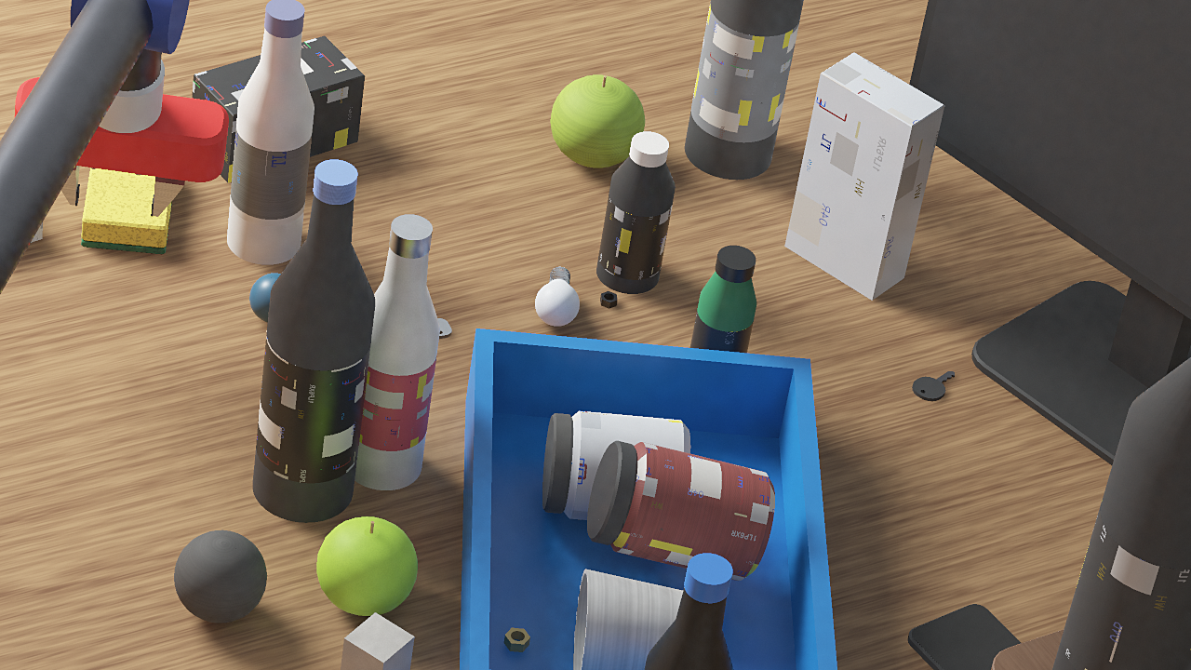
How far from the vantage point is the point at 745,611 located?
2.73 metres

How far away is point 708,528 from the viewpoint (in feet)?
8.74

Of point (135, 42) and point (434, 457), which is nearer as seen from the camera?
point (135, 42)

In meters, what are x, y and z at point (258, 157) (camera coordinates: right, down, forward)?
(-0.266, -0.140, 2.909)

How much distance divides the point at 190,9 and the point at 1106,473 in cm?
91.2

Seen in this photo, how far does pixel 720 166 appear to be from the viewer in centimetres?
313.7

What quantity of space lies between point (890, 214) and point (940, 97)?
0.11 meters

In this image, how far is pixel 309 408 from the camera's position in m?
2.68

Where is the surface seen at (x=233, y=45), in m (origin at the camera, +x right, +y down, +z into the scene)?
(-0.314, -0.251, 3.200)

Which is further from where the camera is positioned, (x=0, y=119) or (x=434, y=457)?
(x=0, y=119)

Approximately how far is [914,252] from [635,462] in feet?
1.71

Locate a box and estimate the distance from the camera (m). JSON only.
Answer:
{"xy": [863, 175], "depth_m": 2.985}

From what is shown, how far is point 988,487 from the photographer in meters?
2.88

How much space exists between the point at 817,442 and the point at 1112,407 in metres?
0.31

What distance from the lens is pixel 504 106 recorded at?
10.442ft

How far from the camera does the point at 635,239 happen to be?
2972 mm

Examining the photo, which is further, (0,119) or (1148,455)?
(0,119)

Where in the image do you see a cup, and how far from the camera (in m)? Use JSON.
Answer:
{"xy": [620, 621], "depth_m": 2.602}

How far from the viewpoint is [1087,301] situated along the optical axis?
3.06 metres
